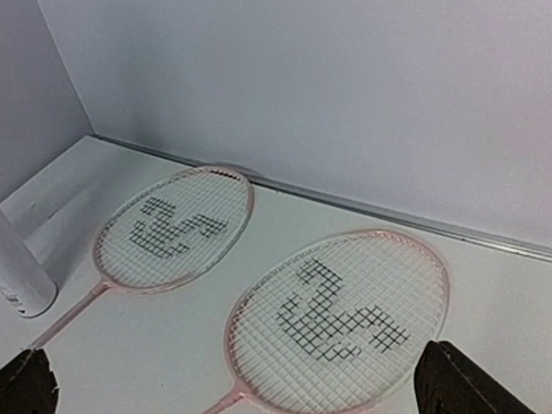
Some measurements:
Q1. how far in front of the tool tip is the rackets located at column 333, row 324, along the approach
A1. 23.4cm.

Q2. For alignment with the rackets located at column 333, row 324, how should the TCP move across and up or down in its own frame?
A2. 9.8cm right; 25.2cm down.

